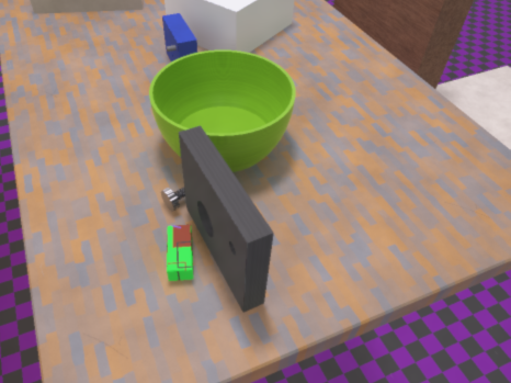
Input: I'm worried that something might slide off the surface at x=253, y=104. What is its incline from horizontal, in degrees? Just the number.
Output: 62
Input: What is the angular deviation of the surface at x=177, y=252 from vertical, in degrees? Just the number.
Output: 90
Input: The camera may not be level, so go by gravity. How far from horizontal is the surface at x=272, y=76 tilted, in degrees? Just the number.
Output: 85
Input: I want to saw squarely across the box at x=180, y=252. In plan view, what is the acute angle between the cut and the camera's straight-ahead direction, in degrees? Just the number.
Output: 83
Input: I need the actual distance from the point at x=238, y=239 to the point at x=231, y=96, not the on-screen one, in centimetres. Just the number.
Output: 28
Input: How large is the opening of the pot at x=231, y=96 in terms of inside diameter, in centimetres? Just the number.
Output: 15
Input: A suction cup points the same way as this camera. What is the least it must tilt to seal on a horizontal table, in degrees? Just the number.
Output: 42
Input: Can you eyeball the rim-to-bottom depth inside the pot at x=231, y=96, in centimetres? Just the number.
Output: 7
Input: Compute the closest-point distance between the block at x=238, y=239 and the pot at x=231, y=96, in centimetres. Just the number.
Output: 2
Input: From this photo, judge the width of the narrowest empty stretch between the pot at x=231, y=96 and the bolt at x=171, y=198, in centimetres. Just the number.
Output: 2
